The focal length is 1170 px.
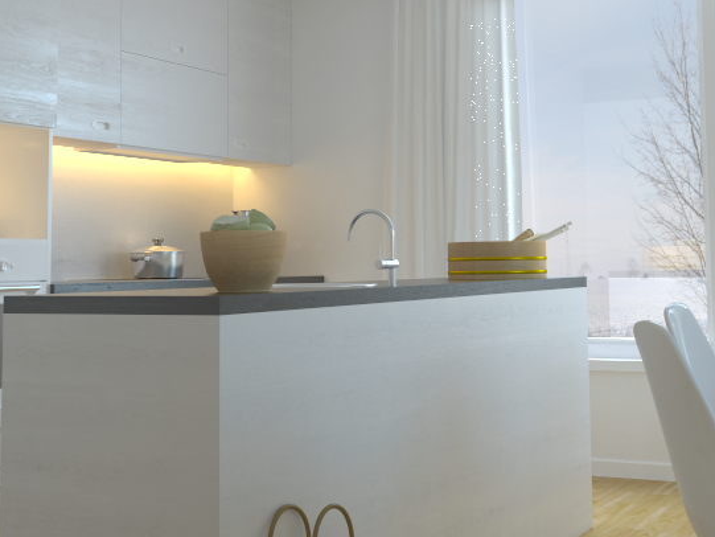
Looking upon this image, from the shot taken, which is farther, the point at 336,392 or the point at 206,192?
the point at 206,192

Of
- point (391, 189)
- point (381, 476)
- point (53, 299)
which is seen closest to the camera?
point (53, 299)

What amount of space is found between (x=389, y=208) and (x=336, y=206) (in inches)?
14.6

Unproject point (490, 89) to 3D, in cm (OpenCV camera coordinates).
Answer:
(66, -89, 575)

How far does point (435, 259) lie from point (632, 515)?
1.71 metres

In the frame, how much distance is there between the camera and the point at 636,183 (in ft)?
18.3

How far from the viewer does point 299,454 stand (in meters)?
2.71

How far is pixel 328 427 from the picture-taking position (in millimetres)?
2823

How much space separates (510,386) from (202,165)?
9.86 feet

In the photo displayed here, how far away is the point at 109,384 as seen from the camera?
2584mm

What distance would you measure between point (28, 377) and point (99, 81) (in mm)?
2618

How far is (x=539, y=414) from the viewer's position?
406cm

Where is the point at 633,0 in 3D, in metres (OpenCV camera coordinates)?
(1.35, -1.30, 5.55)

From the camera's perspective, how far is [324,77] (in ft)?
20.7

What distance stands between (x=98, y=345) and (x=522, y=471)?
179cm

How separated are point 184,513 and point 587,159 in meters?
3.67

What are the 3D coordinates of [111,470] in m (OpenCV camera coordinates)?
(-0.52, 0.43, 2.58)

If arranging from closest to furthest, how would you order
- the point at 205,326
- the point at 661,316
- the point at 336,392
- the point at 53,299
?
1. the point at 205,326
2. the point at 53,299
3. the point at 336,392
4. the point at 661,316

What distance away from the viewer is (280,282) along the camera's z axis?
19.5ft

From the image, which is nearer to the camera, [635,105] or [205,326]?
[205,326]

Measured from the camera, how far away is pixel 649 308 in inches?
218

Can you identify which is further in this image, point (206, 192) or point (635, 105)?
point (206, 192)

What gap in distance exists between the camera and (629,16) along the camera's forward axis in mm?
5562
